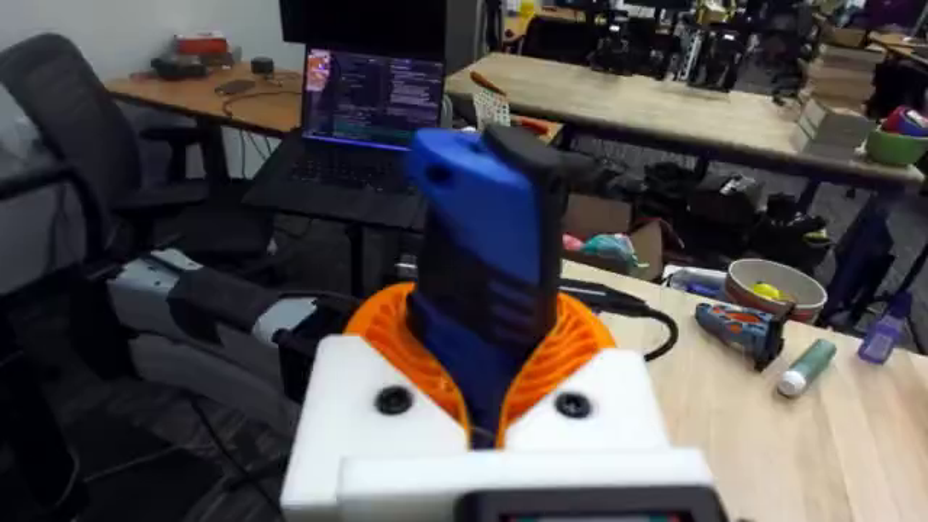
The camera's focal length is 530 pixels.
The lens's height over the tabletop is eighteen inches.
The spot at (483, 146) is sixteen inches above the tabletop.
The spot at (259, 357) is six inches above the tabletop.
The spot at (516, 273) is fifteen inches above the tabletop.
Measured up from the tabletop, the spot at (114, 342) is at five inches.
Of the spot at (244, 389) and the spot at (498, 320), the spot at (244, 389) is lower.
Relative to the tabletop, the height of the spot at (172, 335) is six inches.
